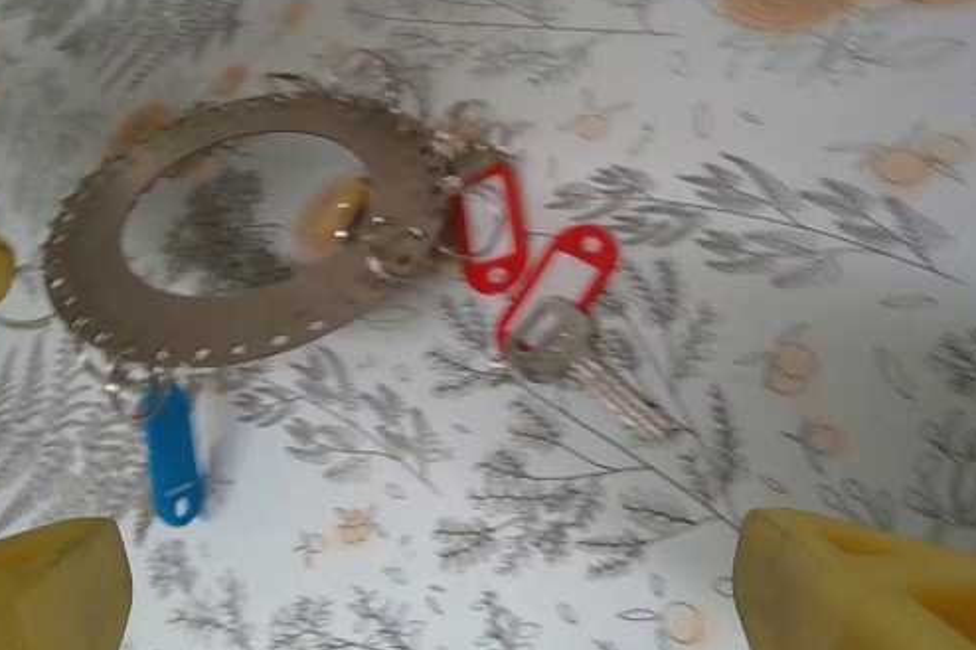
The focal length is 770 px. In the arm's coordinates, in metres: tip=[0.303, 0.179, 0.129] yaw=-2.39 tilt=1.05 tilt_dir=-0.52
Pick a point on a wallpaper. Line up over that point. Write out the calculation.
Wallpaper: pixel (739, 10)
Where the gripper would land: (655, 627)
Offset right in the image ≈ 0.058 m
Offset up in the image ≈ 0.175 m
Image right, in the arm's axes = (cos(yaw), sin(yaw)) = (cos(-2.39), sin(-2.39)) = (-0.731, -0.683)
Image up, in the arm's axes = (-sin(yaw), cos(yaw)) = (0.683, -0.731)
Move = offset right × image right + offset up × image up = 0.058 × (-0.731, -0.683) + 0.175 × (0.683, -0.731) = (0.077, -0.168) m
New position = tip + move = (0.303, 0.179) + (0.077, -0.168) = (0.380, 0.011) m
Distance to move = √(0.077² + (-0.168)²) = 0.185 m
Lined up before the move (within 0.02 m)? 0.185 ≥ 0.02, so no
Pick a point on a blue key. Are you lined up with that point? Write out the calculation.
Blue key: pixel (176, 483)
Where the gripper would land: (655, 627)
Offset right in the image ≈ -0.143 m
Offset up in the image ≈ 0.049 m
Image right, in the arm's axes = (cos(yaw), sin(yaw)) = (cos(-2.39), sin(-2.39)) = (-0.731, -0.683)
Image up, in the arm's axes = (-sin(yaw), cos(yaw)) = (0.683, -0.731)
Move = offset right × image right + offset up × image up = -0.143 × (-0.731, -0.683) + 0.049 × (0.683, -0.731) = (0.138, 0.062) m
New position = tip + move = (0.303, 0.179) + (0.138, 0.062) = (0.441, 0.241) m
Distance to move = √(0.138² + 0.062²) = 0.151 m
Lined up (within 0.02 m)? 0.151 ≥ 0.02, so no
